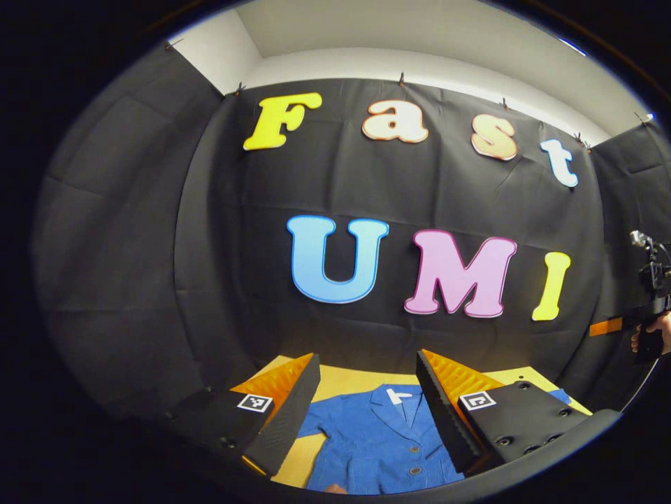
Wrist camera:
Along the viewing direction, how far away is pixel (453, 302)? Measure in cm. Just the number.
57.6
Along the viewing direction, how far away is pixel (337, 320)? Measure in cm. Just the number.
68.8
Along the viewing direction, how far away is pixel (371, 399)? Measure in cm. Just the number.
50.4
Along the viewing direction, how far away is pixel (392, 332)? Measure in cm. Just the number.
64.1
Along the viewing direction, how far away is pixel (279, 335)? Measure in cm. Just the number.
76.2
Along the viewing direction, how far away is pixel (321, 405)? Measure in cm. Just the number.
47.2
